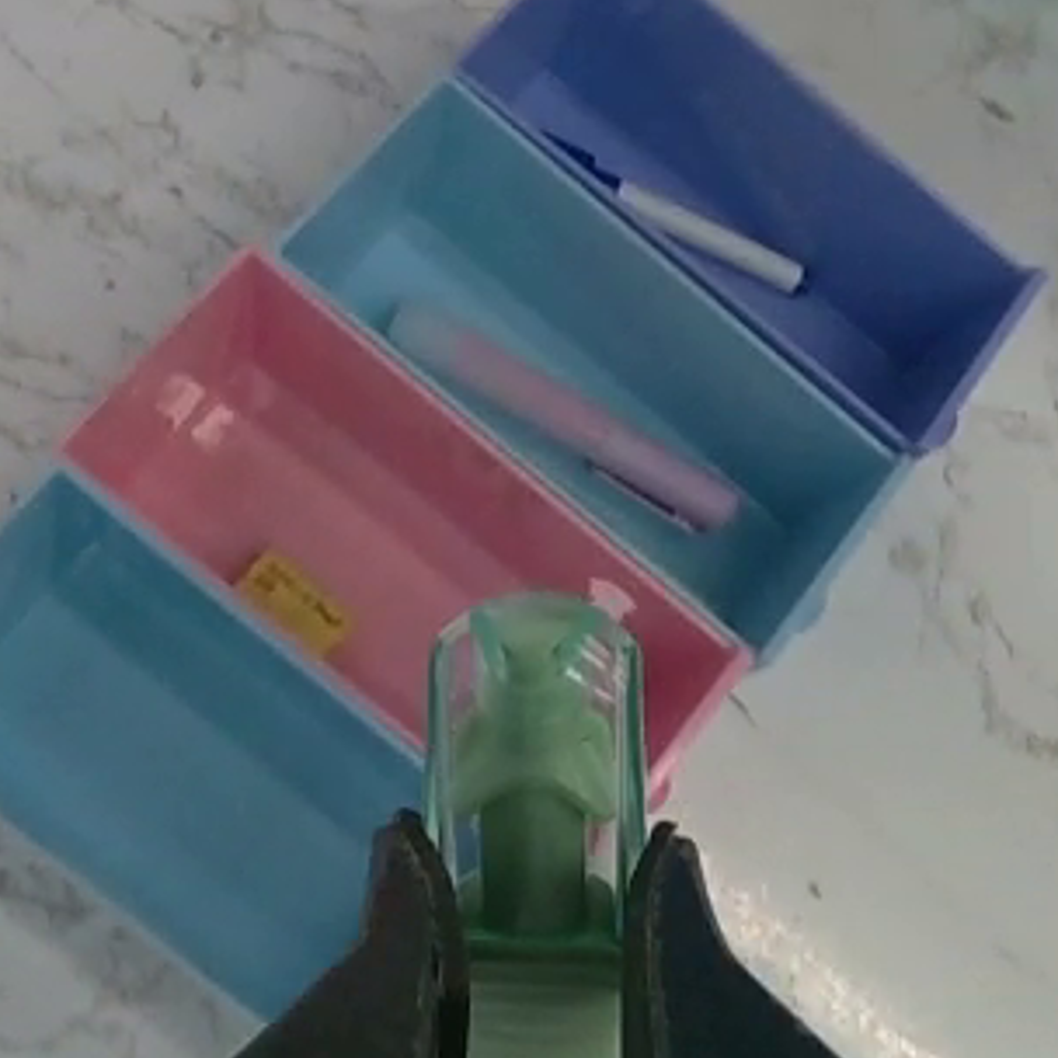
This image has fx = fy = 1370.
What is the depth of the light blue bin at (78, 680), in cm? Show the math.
Actual size ≈ 8.2 cm
Edges: (66, 862), (254, 625)
Size in the image = √((254 − 66)² + (862 − 625)²) = 303 px
Distance = focal length × actual size ÷ size in the image = 1370 × 8.2 ÷ 303 = 37.1 cm
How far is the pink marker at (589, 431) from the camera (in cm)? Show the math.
Actual size ≈ 11.7 cm
Edges: (394, 315), (731, 517)
Size in the image = √((731 − 394)² + (517 − 315)²) = 393 px
Distance = focal length × actual size ÷ size in the image = 1370 × 11.7 ÷ 393 = 40.8 cm
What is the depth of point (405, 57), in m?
0.441
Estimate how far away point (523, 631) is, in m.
0.130
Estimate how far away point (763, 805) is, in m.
0.431
